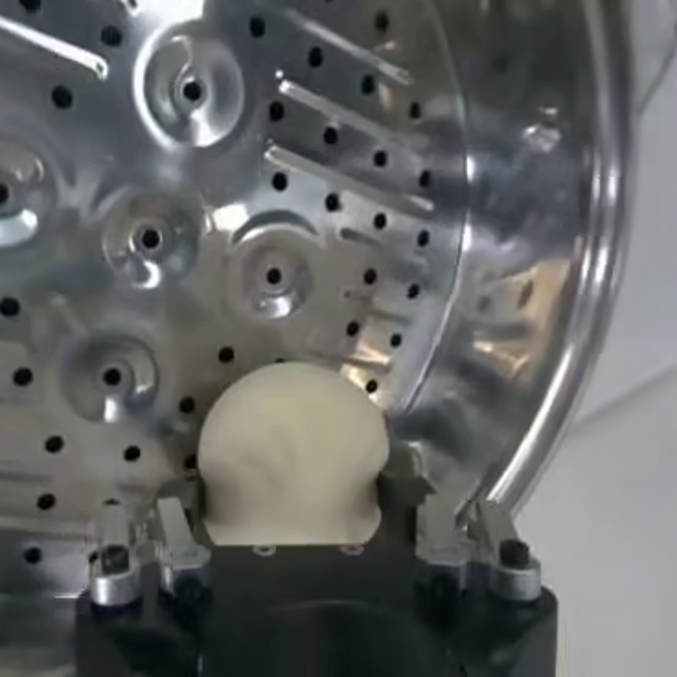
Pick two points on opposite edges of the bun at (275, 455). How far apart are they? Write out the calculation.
Actual size: about 7.3 cm
Edge pixels: (197, 455), (389, 455)
Size in pixels = 389 - 197 = 192 px
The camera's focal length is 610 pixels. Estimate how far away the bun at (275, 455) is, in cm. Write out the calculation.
Distance = focal length * actual size / size in pixels = 610 * 7.3 / 192 = 23.2 cm
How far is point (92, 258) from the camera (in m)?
0.204
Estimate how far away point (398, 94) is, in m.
0.236
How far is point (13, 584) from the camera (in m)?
0.223
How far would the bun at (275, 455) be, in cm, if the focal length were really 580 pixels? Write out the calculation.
Distance = focal length * actual size / size in pixels = 580 * 7.3 / 192 = 22.1 cm
